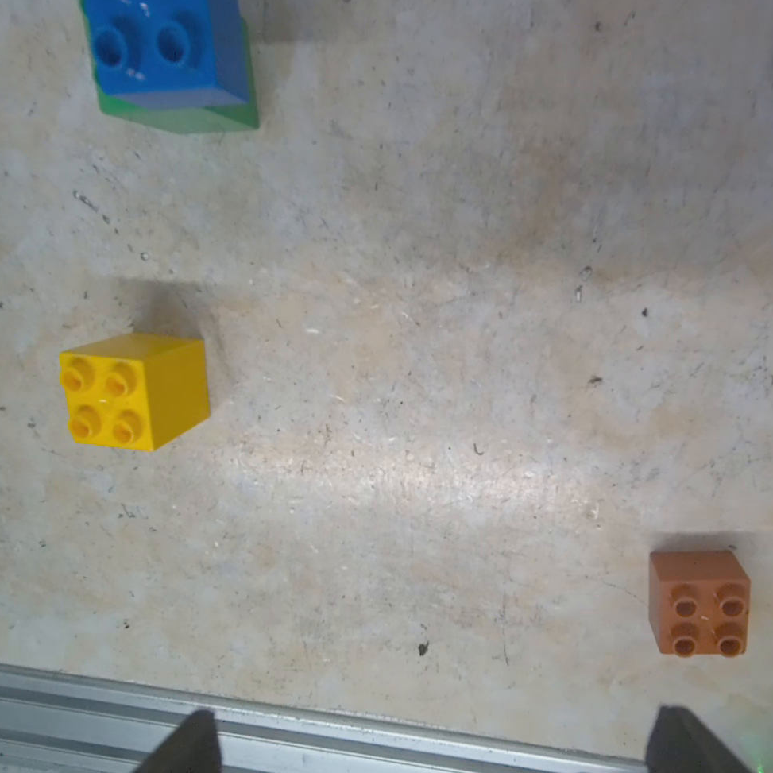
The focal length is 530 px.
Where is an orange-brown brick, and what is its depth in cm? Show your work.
Pixel: (699, 581)
Endpoints: (648, 603), (748, 603)
Size in the image = 748 - 648 = 100 px
Physical size ≈ 3.6 cm
Depth = focal length · physical size / size in the image = 530 · 3.6 / 100 = 19.1 cm
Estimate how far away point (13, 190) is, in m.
0.211
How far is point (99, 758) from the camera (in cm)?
29.9
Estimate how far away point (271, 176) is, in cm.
19.5
